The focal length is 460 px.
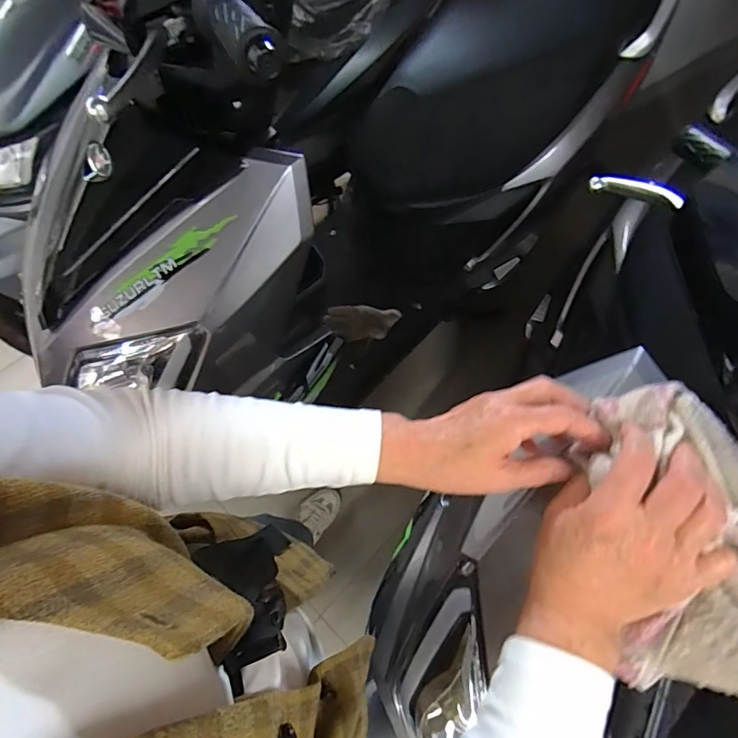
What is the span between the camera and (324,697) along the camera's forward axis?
1.163ft

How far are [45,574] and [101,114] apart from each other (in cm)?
29.7

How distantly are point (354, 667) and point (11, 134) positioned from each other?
37.37 inches

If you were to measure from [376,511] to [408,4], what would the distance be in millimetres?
1272

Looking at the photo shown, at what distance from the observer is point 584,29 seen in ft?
3.188

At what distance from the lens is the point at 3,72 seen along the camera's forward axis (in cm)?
81.5

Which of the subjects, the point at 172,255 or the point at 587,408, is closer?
the point at 587,408

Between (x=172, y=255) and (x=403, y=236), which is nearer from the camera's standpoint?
(x=172, y=255)

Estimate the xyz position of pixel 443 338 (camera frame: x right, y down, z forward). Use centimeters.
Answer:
(23.5, -9.5, 147.0)

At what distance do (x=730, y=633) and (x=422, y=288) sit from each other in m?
1.000

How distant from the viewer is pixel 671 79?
4.938ft

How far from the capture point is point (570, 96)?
964mm

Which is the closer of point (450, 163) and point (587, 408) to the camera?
point (587, 408)

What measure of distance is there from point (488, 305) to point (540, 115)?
1.770 ft

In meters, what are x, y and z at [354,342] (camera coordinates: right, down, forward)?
(-0.036, -0.064, 1.117)

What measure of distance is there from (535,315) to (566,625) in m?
0.894

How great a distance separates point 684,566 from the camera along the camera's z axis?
0.938 ft

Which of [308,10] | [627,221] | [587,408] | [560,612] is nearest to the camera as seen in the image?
[560,612]

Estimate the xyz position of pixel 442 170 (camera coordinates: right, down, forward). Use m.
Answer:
(0.154, -0.419, 0.994)

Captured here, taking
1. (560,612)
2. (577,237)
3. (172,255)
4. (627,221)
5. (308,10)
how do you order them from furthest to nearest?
(577,237), (308,10), (627,221), (172,255), (560,612)

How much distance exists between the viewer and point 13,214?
0.879m

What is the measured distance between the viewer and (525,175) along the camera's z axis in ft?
3.301

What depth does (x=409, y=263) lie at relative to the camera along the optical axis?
1158 millimetres
